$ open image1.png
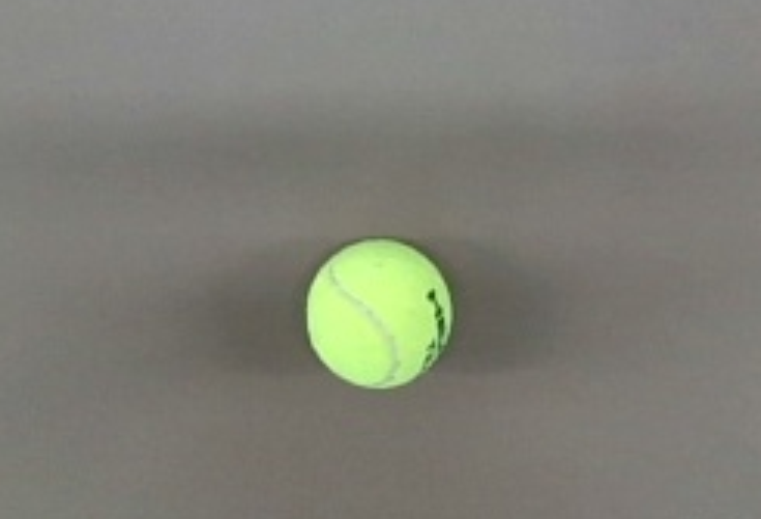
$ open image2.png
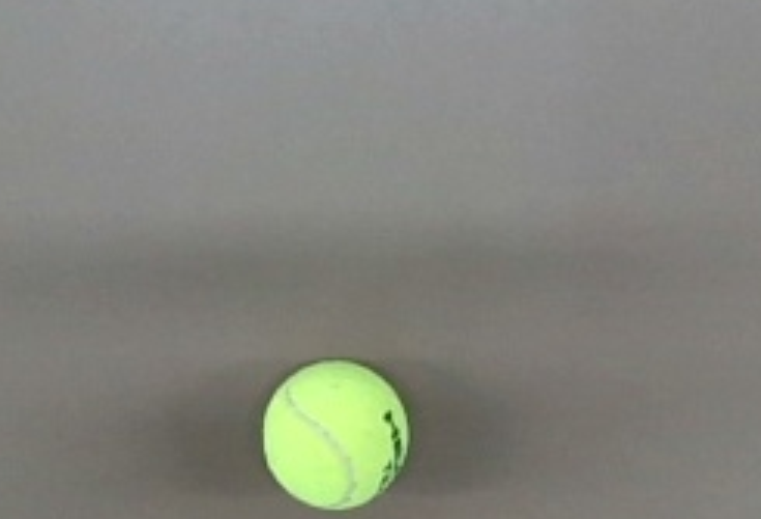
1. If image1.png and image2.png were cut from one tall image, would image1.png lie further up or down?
Down.
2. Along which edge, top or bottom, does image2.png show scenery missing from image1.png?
Top.
